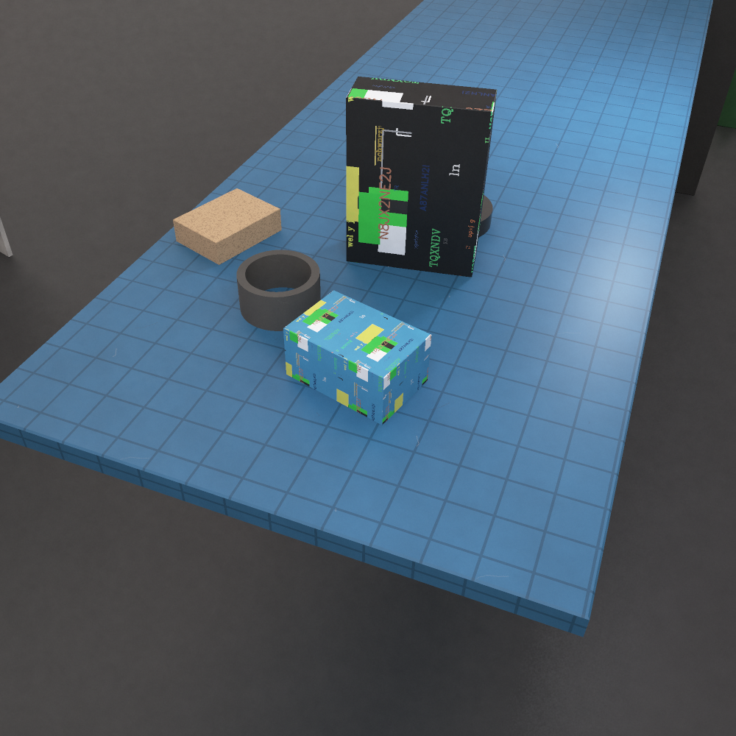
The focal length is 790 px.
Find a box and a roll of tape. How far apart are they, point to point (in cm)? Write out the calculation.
Box: pixel (416, 173), depth ~ 91.1 cm
Roll of tape: pixel (277, 276), depth ~ 95.6 cm
Offset across the image ~ 20.1 cm
Depth offset = 95.6 - 91.1 = 4.5 cm
Distance = sqrt(offset across the image**2 + depth offset**2) = sqrt(20.1**2 + 4.5**2) = 20.6 cm
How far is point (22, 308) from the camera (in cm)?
218.4
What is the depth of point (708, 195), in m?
2.726
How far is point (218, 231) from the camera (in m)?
0.998
